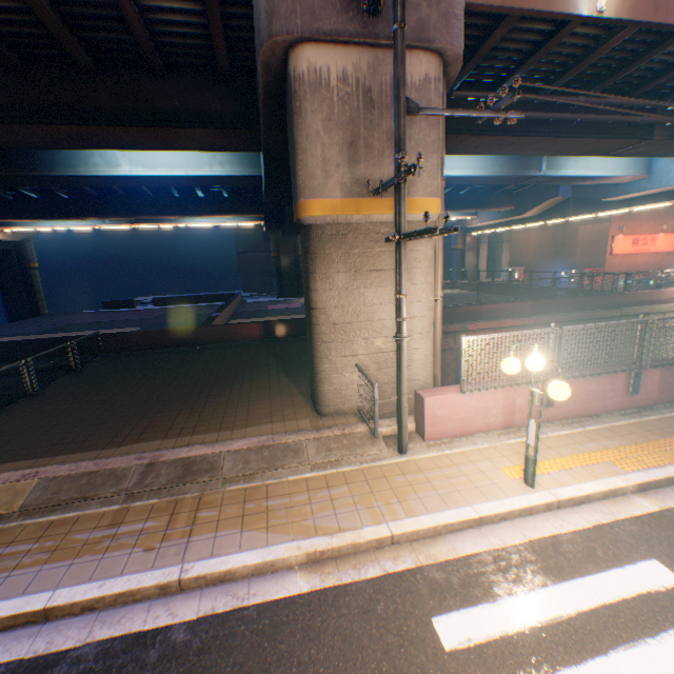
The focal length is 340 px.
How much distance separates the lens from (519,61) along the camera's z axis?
10.2m

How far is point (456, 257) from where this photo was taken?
135ft

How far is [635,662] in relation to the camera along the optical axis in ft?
10.9

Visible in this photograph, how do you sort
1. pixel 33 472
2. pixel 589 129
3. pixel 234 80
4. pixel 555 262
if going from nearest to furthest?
1. pixel 33 472
2. pixel 234 80
3. pixel 589 129
4. pixel 555 262

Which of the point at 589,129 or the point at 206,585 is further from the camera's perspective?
the point at 589,129

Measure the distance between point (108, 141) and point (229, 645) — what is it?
13162mm

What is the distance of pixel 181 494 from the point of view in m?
5.84

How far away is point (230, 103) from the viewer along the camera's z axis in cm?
1000

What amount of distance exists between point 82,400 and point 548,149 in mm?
18889

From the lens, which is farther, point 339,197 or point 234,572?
point 339,197

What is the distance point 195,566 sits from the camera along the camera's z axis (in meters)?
4.41

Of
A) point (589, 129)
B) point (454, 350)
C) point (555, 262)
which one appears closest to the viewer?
point (589, 129)

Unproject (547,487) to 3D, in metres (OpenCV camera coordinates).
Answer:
(3.48, 2.48, 5.58)

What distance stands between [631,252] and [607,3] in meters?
28.6

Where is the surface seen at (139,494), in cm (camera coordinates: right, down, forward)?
(-342, 273, 584)

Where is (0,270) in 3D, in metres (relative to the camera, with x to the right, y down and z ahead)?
(-31.62, -6.28, 31.67)

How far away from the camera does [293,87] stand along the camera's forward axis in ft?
21.9

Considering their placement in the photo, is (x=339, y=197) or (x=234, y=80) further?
(x=234, y=80)

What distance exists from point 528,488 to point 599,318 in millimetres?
19831

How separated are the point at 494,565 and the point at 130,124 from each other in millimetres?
13133

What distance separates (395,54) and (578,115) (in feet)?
35.1

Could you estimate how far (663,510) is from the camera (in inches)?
207

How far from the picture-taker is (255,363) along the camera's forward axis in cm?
1284
